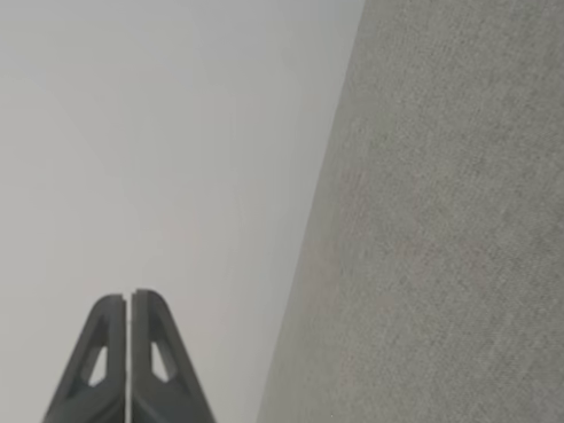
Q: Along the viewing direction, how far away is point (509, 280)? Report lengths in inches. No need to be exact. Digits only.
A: 9
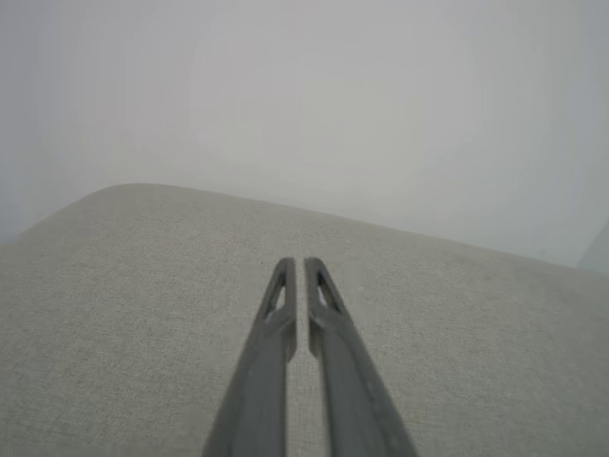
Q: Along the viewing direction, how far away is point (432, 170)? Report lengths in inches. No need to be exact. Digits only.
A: 25
